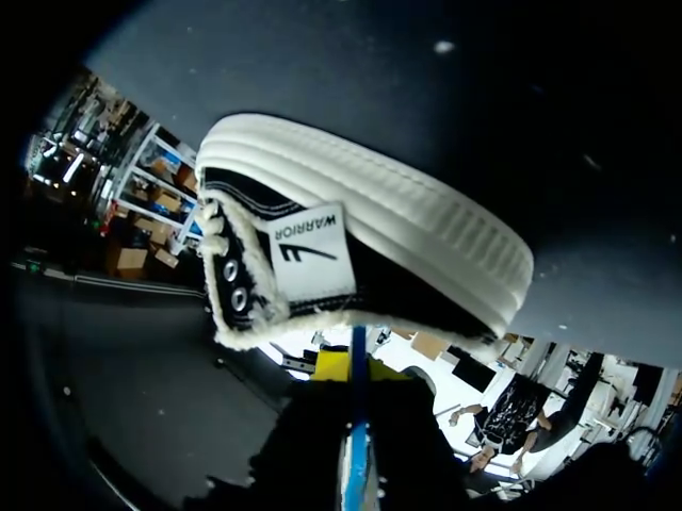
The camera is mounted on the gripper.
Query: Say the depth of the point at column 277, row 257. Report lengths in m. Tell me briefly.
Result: I'd estimate 0.09 m.
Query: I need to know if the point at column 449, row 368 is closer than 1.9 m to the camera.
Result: no
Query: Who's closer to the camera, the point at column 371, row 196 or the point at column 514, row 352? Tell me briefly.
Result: the point at column 371, row 196
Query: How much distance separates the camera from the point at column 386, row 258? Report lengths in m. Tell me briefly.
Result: I'd estimate 0.08 m.
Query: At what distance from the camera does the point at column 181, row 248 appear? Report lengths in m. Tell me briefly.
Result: That's 2.39 m.
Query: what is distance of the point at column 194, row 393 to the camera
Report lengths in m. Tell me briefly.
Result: 2.36 m or so.
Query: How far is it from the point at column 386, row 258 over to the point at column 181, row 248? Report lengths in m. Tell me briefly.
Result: Around 3.35 m, point to point.
